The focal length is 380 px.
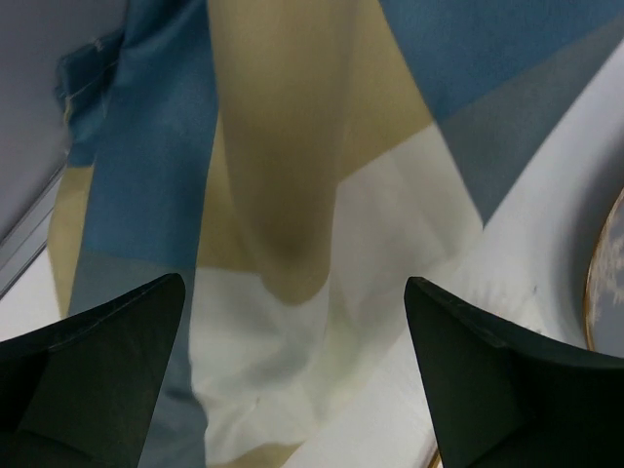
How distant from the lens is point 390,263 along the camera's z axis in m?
0.200

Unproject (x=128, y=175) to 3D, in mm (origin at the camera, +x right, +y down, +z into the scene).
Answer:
(-93, -33, 196)

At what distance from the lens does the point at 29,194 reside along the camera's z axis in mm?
210

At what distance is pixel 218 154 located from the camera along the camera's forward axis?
0.624ft

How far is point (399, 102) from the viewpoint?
0.176 metres

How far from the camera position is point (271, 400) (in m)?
0.226

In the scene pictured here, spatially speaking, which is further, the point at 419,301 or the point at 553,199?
the point at 553,199

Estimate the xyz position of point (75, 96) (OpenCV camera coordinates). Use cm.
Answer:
(-11.2, -6.9, 18.1)

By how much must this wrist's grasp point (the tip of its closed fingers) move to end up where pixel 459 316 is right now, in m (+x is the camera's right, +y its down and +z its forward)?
(0.045, 0.003, -0.050)

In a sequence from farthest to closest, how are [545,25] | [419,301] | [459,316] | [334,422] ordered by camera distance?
[334,422] → [545,25] → [419,301] → [459,316]

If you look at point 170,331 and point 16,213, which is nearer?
point 170,331

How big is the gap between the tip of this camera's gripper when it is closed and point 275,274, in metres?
0.054

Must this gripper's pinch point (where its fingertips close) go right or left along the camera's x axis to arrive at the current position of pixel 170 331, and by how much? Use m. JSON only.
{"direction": "left", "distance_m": 0.044}

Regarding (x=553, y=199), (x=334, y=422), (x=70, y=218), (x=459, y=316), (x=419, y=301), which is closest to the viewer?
(x=459, y=316)

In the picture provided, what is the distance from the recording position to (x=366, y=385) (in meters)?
0.223

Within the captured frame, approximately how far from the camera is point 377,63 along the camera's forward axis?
0.172 meters

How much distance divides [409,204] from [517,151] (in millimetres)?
55

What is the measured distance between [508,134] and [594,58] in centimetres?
4.5

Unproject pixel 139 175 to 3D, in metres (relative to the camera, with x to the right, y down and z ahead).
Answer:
(-0.087, -0.033, 0.195)

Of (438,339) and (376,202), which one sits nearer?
(438,339)

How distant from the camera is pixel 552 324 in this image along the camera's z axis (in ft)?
0.662

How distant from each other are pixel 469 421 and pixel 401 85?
5.56 inches

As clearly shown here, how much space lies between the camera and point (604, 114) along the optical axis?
0.558 feet

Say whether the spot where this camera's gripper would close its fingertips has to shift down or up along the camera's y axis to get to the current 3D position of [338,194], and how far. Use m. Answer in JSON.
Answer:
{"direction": "up", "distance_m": 0.040}

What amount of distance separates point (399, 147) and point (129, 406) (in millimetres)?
151

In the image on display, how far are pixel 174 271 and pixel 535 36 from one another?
205mm

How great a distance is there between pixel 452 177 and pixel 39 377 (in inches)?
6.89
